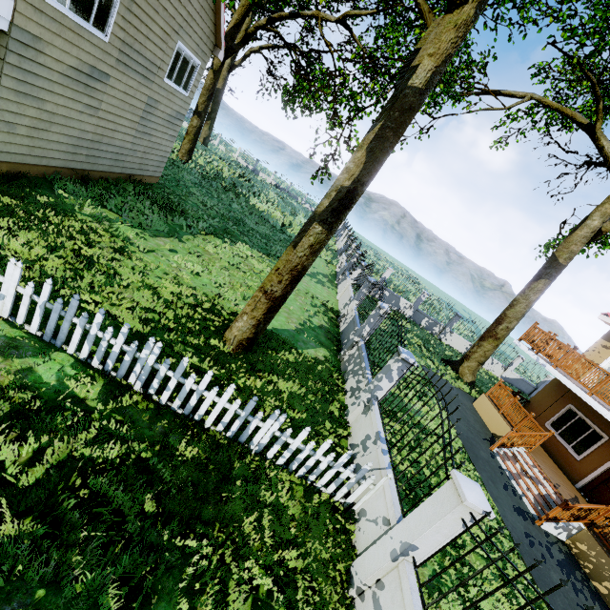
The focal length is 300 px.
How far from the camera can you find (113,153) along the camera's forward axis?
11.1m

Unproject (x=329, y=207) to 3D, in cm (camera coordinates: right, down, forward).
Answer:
(48, -194, 607)

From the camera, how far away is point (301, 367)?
8.43 meters

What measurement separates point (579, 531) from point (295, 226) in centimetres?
2364

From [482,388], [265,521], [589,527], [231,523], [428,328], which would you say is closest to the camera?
[231,523]

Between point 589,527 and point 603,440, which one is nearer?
point 589,527

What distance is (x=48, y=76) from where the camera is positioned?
24.6ft

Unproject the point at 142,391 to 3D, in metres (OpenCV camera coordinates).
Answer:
(-2.65, 1.41, 4.97)

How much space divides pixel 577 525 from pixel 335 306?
36.4 feet

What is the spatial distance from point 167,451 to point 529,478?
39.9 ft

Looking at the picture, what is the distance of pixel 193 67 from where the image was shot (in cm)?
1240

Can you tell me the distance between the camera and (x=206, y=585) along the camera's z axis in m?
3.66

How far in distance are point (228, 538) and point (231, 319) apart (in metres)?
5.07

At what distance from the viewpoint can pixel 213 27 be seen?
12.0 meters

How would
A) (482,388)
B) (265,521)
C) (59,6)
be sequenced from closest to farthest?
(265,521)
(59,6)
(482,388)

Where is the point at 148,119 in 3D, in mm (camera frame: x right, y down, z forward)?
(-6004, -7099, 11680)

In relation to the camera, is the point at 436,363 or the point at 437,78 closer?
the point at 437,78

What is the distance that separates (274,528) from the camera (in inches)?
176

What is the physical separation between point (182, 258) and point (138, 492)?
7144 millimetres

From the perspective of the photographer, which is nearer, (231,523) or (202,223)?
(231,523)

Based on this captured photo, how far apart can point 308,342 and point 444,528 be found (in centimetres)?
668

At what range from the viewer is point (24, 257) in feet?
19.2

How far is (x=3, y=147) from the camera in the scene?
7.50m
